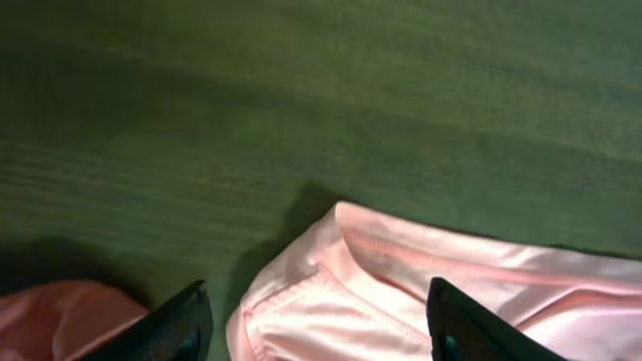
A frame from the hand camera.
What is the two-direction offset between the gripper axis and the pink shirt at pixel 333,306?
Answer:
0.7 cm right / 6.5 cm down
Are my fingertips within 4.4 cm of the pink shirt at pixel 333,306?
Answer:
no
